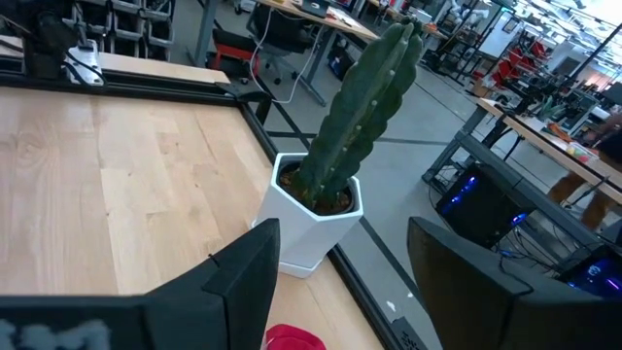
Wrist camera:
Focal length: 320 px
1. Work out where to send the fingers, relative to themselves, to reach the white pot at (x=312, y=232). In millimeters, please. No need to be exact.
left by 11 millimetres, then down by 149 millimetres, then forward by 250 millimetres
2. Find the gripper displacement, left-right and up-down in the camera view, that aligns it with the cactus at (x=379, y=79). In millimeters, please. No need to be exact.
right by 59 millimetres, then up by 36 millimetres
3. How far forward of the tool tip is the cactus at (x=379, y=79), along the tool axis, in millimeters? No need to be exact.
~245 millimetres
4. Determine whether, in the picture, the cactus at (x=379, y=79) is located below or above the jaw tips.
above
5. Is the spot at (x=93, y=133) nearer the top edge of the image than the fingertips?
yes
